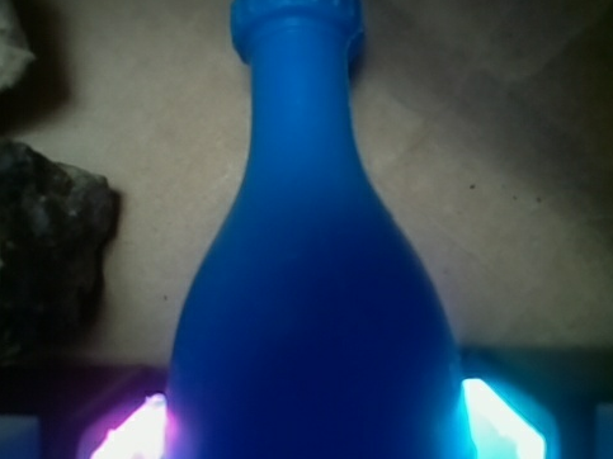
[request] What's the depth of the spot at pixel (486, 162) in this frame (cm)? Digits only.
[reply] 7.5
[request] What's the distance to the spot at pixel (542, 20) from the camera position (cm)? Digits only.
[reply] 7.6
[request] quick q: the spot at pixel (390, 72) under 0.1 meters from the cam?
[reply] Yep
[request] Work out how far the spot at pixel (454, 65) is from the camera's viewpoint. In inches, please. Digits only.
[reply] 3.0
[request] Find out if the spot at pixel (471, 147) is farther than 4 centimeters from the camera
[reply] Yep
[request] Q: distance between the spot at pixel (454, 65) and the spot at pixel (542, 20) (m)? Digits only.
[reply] 0.019
